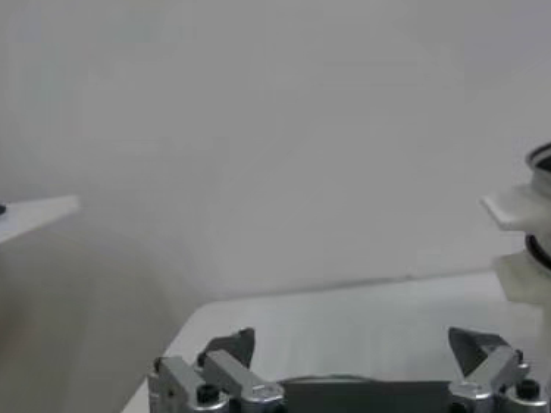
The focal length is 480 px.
Input: Do you think point (294, 379) or point (362, 34) is closer to the camera? Reply in plain English.
Output: Out of point (294, 379) and point (362, 34), closest to the camera is point (294, 379).
Input: What depth does the camera see point (109, 268) at? Reply in plain English.
Output: Point (109, 268) has a depth from the camera of 79.7 centimetres.
Input: In terms of distance from the camera, does point (329, 0) exceed point (222, 278)? (Y/N)
Output: N
Input: does the camera sit more than 90 centimetres from point (465, 244)
(Y/N)
Output: N
Input: What is the depth value of point (253, 99)? Reply in plain English.
Output: The camera depth at point (253, 99) is 70.0 centimetres.
Input: Calculate the distance from point (465, 244) to point (222, 278). Reply in plain English.
Output: The real-world distance between point (465, 244) and point (222, 278) is approximately 37.7 centimetres.
